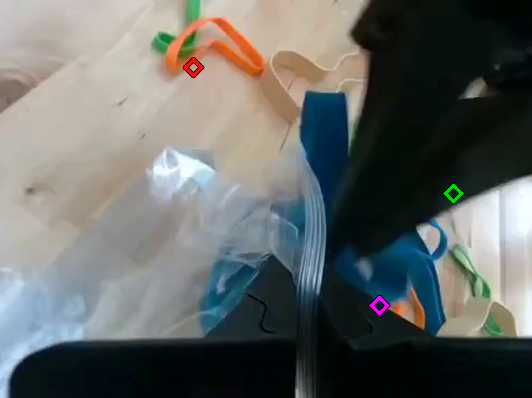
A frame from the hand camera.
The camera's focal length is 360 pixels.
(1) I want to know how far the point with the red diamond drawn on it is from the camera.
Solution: Roughly 8.2 inches.
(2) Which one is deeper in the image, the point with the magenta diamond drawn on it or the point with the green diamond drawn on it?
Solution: The point with the green diamond drawn on it is further away.
